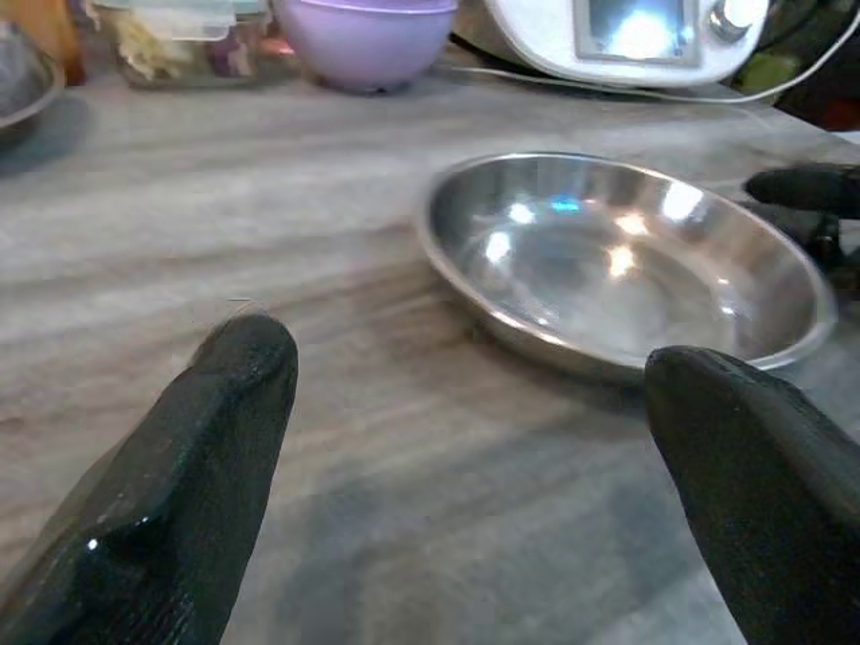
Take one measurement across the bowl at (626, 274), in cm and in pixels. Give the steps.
Actual size ≈ 15.0 cm
Edges: (420, 223), (833, 326)
Size in the image = sqrt((833 - 420)^2 + (326 - 223)^2) = 426 px
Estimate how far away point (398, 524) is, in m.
0.140
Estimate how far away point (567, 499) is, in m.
0.151
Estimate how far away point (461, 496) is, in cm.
14.8
